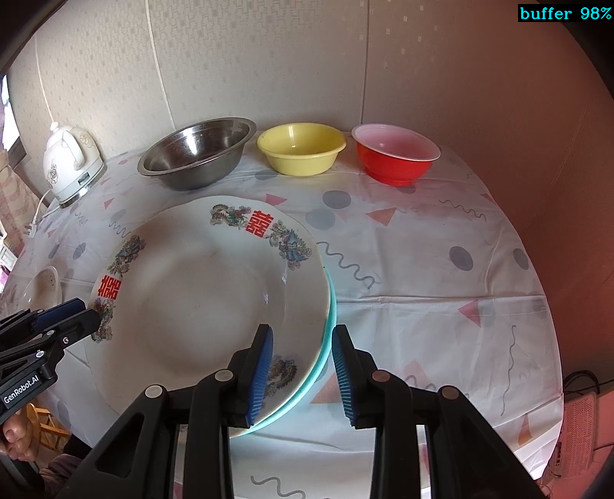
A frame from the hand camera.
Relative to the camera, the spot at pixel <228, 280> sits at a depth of 185 millimetres.
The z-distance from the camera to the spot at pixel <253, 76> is 322 millimetres.
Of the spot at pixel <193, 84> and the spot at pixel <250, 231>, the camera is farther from the spot at pixel <193, 84>.
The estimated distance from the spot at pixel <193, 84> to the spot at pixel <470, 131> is 597 millimetres.
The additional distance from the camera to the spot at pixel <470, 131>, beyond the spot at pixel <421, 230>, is 142 millimetres.
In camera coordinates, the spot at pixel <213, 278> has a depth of 186 millimetres.
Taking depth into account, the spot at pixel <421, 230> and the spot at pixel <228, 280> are 196 millimetres apart.
